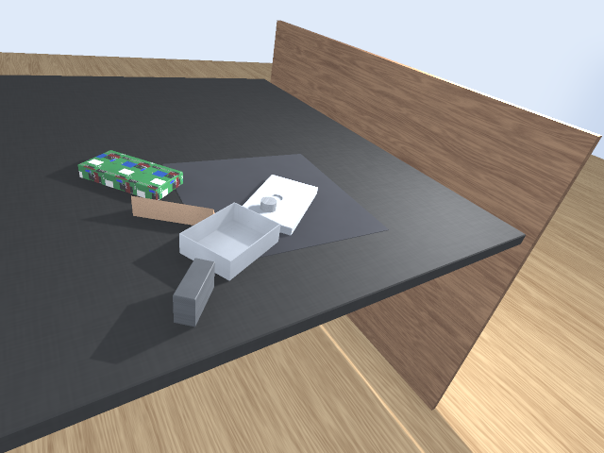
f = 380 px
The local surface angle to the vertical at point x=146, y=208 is 0 degrees.
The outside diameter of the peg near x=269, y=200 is 30 mm.
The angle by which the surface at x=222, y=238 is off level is 0 degrees.
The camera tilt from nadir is 57 degrees.
